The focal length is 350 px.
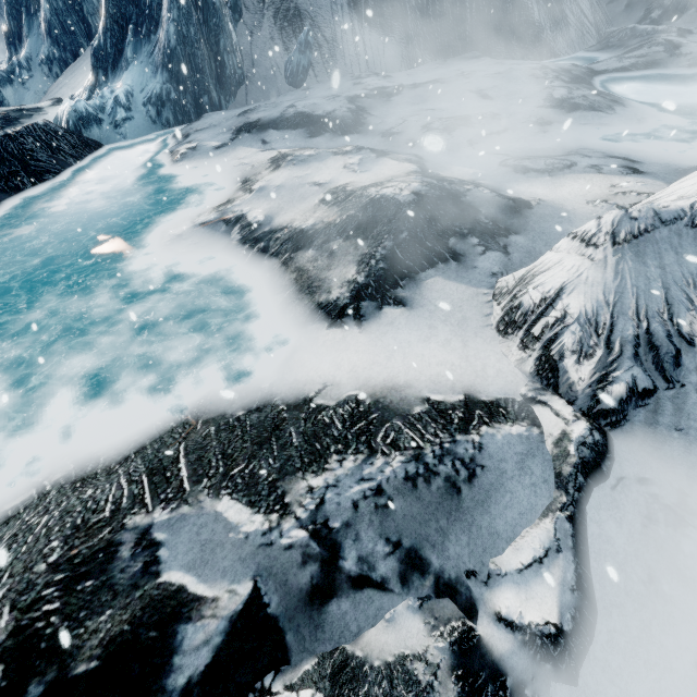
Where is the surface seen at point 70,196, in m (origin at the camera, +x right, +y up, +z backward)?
(-8.79, 4.80, -11.01)

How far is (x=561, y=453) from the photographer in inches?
128

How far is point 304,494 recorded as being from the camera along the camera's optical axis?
9.74 ft

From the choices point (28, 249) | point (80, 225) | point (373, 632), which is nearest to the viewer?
point (373, 632)

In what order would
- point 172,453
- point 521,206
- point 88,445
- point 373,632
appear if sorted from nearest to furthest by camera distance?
point 373,632 < point 172,453 < point 88,445 < point 521,206

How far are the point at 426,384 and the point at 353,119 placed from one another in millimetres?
10991

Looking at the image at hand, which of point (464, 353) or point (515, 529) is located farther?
point (464, 353)

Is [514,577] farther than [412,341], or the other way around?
[412,341]

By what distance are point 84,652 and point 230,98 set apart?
776 inches

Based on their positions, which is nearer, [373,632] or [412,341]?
[373,632]

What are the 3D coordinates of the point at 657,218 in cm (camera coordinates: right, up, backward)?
(353, 149, -398)

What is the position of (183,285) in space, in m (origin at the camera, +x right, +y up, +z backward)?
(-3.07, 1.16, -6.48)

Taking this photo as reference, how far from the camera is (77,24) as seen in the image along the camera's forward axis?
21.9 m

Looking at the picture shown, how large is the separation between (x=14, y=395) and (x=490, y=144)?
11.4 m

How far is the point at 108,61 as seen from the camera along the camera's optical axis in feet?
51.7

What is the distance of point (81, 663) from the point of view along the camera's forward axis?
2064mm

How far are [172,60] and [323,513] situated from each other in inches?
773

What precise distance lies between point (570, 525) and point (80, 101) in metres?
20.1

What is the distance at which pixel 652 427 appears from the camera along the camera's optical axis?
3.40 m

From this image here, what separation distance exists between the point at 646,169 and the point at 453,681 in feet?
30.9

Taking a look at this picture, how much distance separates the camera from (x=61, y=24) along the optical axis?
21609 millimetres

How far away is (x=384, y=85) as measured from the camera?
14.1 metres

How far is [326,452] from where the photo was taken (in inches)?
129
